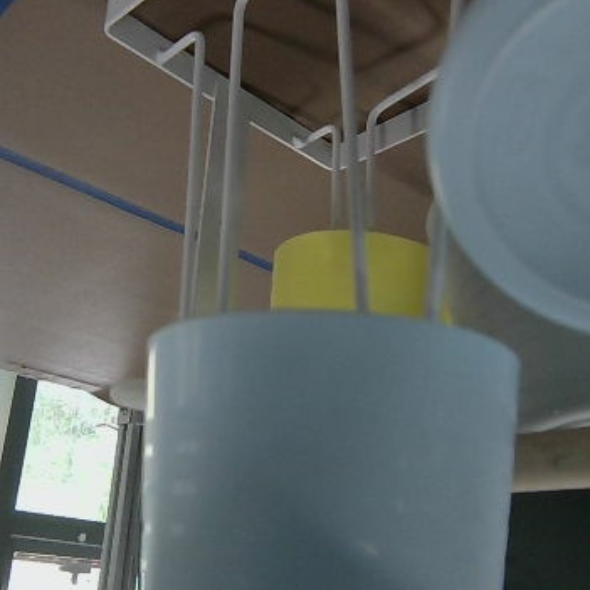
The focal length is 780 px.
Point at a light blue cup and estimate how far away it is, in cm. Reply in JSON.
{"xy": [330, 456], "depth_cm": 10.0}
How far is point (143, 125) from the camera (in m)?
0.362
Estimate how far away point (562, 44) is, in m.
0.095
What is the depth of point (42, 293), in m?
0.575
